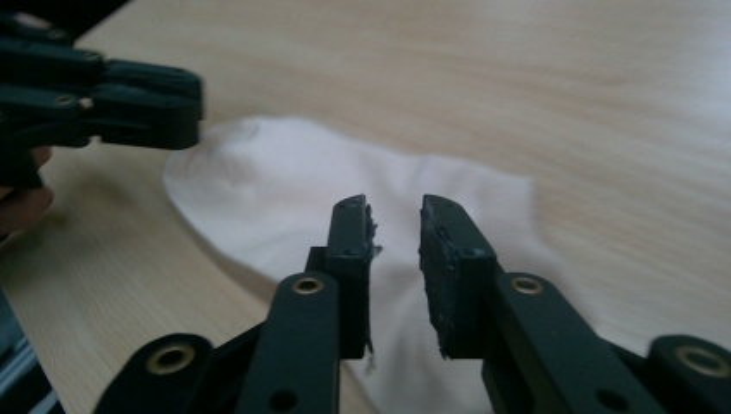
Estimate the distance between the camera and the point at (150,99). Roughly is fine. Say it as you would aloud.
sixteen centimetres
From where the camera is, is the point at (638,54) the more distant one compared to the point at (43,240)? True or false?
false
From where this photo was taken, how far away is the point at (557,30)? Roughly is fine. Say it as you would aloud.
twenty centimetres
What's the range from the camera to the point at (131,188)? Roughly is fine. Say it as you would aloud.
twenty-three centimetres
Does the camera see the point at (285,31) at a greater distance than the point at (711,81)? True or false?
true
